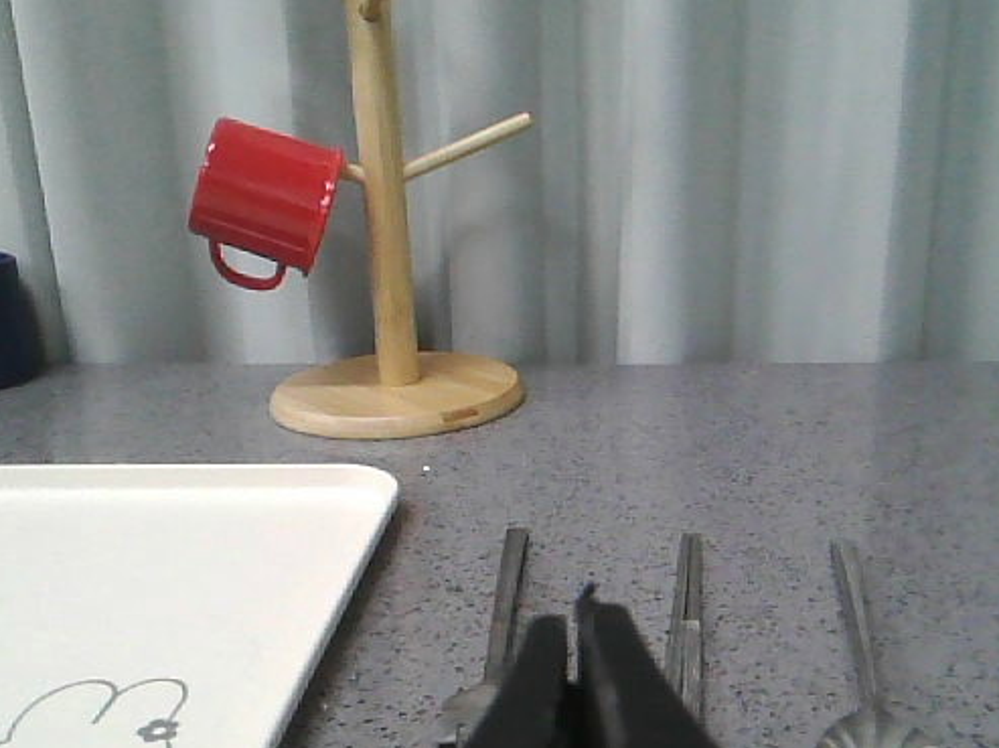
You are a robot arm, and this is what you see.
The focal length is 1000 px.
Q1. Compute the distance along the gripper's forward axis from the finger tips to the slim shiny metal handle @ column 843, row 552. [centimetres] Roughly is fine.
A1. 26 cm.

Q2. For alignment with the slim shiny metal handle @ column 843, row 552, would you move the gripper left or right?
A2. Right.

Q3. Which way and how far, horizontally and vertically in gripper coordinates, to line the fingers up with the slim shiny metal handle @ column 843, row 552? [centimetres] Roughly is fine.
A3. Right 11 cm, down 12 cm.

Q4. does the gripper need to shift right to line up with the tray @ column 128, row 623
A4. No.

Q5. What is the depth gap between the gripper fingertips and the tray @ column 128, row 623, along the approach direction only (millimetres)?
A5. 208 mm.

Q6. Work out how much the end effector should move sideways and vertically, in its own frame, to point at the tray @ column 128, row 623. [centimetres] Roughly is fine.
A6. Left 16 cm, down 12 cm.

